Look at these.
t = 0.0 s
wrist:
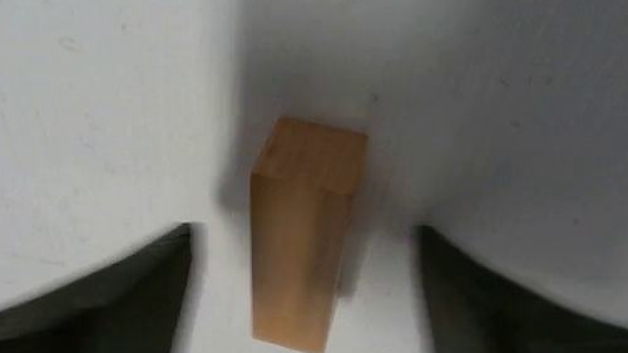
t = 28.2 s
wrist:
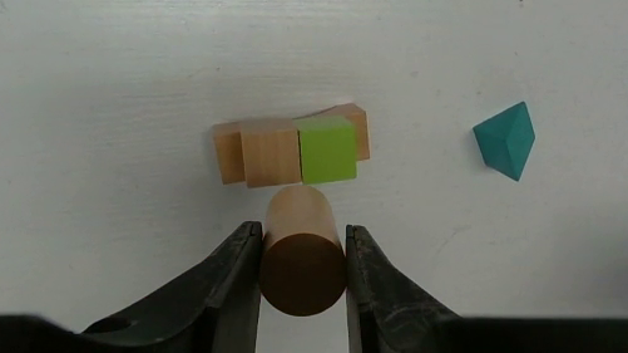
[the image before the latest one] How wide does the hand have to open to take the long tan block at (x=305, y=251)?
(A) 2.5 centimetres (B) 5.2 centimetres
(A)
